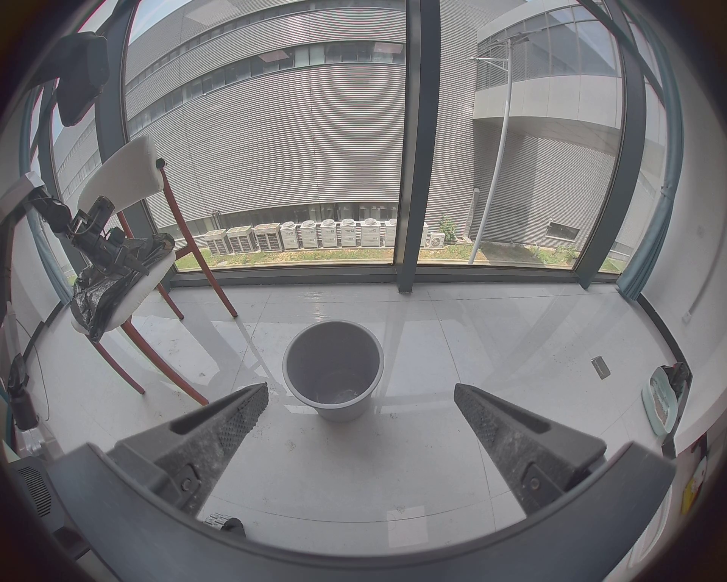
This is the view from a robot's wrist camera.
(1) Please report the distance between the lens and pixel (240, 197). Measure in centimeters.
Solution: ~76.6 cm
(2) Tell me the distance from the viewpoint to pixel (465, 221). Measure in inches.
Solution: ~34.3 in
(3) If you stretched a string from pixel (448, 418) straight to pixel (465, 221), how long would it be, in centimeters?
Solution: ~84.8 cm
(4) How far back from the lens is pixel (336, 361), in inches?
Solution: ~22.1 in
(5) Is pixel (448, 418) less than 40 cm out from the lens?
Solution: no
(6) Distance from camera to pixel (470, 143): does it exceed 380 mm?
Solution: yes
